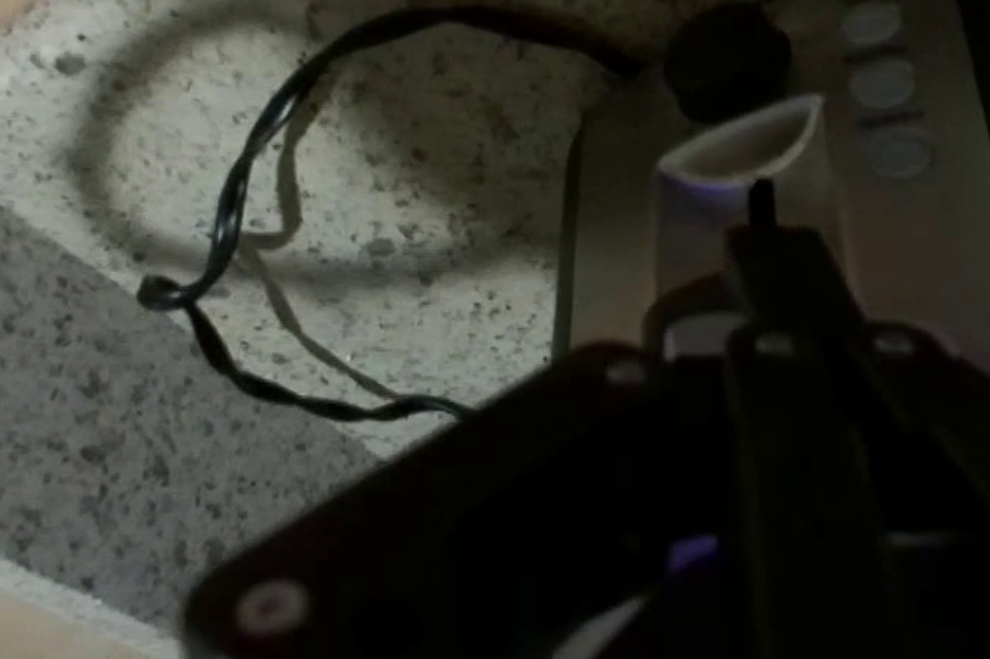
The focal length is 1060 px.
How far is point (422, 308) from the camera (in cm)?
38.4
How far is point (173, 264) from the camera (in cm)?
37.3
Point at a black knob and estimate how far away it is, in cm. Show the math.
Location: (725, 52)
Edge pixels: (671, 89), (784, 33)
Apparent span = √((784 - 671)² + (89 - 33)²) = 126 px
Physical span ≈ 2.8 cm
Distance = focal length × physical span / apparent span = 1060 × 2.8 / 126 = 23.6 cm
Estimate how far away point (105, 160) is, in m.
0.338
